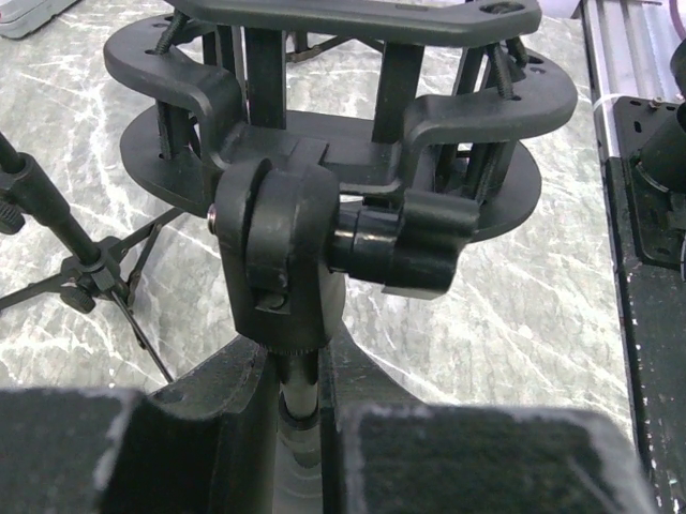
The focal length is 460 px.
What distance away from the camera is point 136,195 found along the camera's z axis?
0.403 meters

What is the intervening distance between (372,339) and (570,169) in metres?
0.260

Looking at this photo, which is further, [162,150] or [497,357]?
[497,357]

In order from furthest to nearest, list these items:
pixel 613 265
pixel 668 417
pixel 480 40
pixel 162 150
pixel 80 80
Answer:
1. pixel 80 80
2. pixel 613 265
3. pixel 668 417
4. pixel 162 150
5. pixel 480 40

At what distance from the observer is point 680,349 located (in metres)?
0.355

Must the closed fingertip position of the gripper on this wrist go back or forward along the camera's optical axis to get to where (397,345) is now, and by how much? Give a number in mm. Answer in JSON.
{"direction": "forward", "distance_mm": 197}

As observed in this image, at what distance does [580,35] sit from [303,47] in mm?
330

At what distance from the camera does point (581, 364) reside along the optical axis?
34.6 cm

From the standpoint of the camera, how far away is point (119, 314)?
0.345m

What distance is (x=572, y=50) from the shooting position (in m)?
0.540

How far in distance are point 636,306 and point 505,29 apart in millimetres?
363

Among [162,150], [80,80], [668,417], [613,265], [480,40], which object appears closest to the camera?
[480,40]

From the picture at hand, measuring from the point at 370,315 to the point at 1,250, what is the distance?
30.8cm

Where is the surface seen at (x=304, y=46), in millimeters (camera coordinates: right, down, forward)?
(-41, -226, 495)

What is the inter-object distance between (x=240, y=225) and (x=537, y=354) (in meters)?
0.336

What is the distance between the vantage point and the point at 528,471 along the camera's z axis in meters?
0.031

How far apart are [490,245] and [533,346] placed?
0.090m

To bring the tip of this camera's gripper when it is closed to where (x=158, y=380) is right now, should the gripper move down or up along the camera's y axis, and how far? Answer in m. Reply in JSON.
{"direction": "down", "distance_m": 0.070}

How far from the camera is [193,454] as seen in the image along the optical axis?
0.046m

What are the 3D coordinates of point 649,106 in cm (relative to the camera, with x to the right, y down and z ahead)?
(31.1, -15.3, 48.1)

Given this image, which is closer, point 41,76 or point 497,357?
point 497,357

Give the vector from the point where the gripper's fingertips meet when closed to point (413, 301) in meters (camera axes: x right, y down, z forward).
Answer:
(0.067, 0.016, 0.216)

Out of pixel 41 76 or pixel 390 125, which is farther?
pixel 41 76

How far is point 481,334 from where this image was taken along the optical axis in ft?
1.162

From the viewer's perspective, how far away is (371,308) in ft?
1.179

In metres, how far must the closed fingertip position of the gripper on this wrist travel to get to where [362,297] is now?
0.218

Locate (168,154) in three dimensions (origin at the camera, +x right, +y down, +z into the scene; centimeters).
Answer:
(-3.9, -2.3, 10.2)
